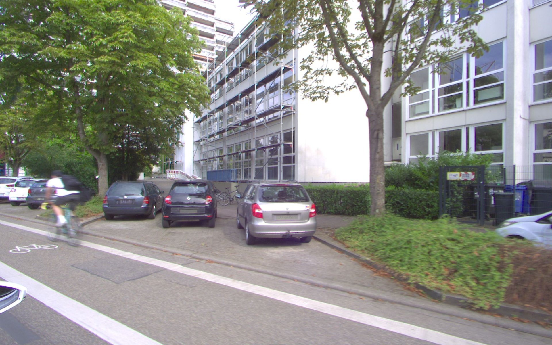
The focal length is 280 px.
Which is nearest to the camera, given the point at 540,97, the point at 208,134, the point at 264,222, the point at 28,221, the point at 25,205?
the point at 264,222

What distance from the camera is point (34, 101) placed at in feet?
49.2

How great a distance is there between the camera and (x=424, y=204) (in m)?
9.98

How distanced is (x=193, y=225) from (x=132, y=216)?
372cm

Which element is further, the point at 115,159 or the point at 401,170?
the point at 115,159

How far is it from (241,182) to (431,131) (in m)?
13.2

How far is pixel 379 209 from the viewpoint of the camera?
687 centimetres

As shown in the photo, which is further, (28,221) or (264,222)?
(28,221)

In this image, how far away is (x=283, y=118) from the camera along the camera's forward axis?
16729 millimetres

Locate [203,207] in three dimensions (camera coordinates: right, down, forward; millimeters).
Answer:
(-2279, 894, 8891)

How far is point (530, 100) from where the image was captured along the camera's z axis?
13.7 m

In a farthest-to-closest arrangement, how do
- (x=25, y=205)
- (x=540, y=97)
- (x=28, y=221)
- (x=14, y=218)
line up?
(x=25, y=205), (x=540, y=97), (x=14, y=218), (x=28, y=221)

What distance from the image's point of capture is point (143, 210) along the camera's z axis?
1014 cm

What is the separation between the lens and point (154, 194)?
1126cm

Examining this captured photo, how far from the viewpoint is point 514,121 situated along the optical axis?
1289 cm

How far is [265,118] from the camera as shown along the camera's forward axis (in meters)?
18.2

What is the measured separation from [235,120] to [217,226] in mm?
14723

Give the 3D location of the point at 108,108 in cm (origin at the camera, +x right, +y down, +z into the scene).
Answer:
(-805, -319, 1356)

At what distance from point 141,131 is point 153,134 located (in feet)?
4.86

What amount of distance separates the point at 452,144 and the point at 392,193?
12798 millimetres

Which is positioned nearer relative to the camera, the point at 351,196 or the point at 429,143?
the point at 351,196

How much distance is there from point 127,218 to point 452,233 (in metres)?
10.7

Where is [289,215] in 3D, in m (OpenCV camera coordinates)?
(0.28, 0.81, 6.25)
